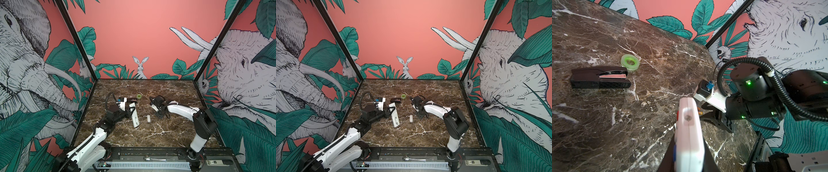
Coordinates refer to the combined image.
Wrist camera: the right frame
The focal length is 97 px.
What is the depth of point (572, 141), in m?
0.167
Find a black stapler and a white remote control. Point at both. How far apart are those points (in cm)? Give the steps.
Black stapler: pixel (599, 78), depth: about 21.1 cm
White remote control: pixel (687, 119), depth: about 6.5 cm
Difference across the image: about 19.3 cm
Depth difference = 21.1 - 6.5 = 14.6 cm
Total distance = sqrt(difference across the image^2 + depth difference^2) = sqrt(19.3^2 + 14.6^2) = 24.2 cm
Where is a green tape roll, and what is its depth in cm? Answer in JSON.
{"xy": [629, 62], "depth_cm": 30.2}
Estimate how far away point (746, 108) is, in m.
0.222
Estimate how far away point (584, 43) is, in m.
0.255
